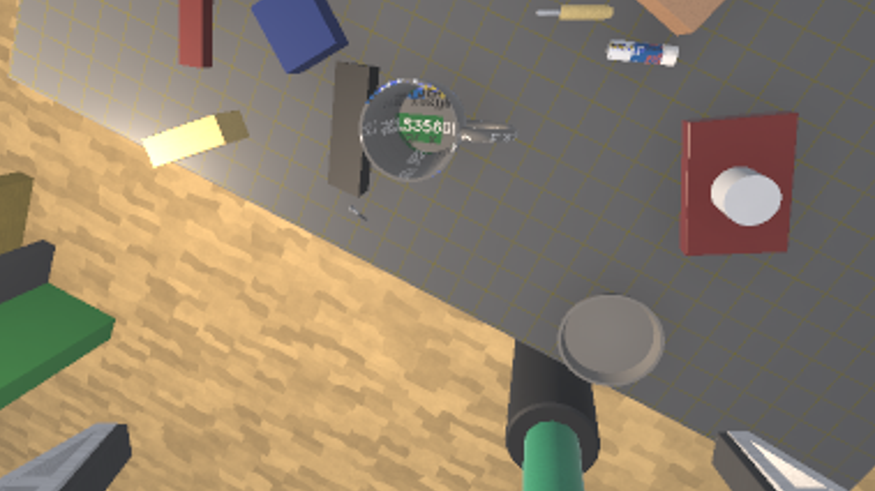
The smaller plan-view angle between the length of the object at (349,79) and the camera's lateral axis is 82°.
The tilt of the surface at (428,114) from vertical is 90°.
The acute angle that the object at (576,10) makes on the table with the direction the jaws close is 0°.
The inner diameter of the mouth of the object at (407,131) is 6.9 centimetres.
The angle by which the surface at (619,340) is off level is 0°.
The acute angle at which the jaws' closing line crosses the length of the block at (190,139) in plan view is 18°.
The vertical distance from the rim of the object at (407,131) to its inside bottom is 8.9 centimetres.
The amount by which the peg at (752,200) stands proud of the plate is 3.5 centimetres.
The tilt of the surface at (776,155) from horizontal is 0°.
